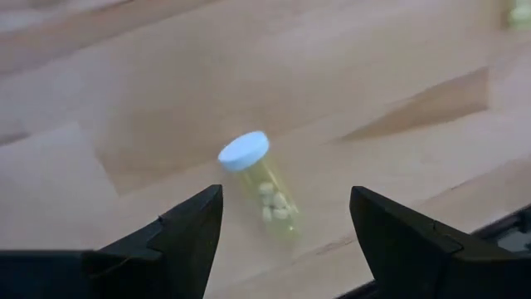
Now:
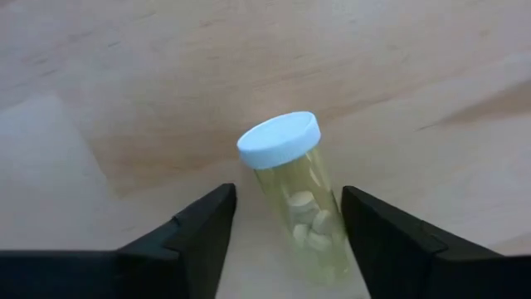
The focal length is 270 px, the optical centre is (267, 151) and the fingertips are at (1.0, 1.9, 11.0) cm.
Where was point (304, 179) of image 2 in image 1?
[265, 175]
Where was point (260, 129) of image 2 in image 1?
[233, 145]
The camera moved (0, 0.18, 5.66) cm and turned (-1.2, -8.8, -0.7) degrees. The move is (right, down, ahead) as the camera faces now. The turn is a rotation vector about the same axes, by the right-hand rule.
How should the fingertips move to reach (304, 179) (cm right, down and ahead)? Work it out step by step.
In image 1: (265, 175)
Lens distortion: small
With the camera's turn undone = (265, 175) rotated by (1.2, 8.8, 0.7) degrees = (306, 170)
Disparity in y = 170 - 179 = -9 px, too small to triangulate
Estimated depth ≈ 9.2 cm
Right of the camera = (x - centre x) · depth / focal length = (304 - 267) · 9.2 / 270 = 1.3 cm
Down from the camera = (y - centre y) · depth / focal length = (179 - 151) · 9.2 / 270 = 1.0 cm
Offset = (right, down, depth) - fingertips = (1.3, 1.0, 9.2) - (1.0, 1.9, 11.0) = (0.3, -0.9, -1.8) cm
Between the fingers? maybe
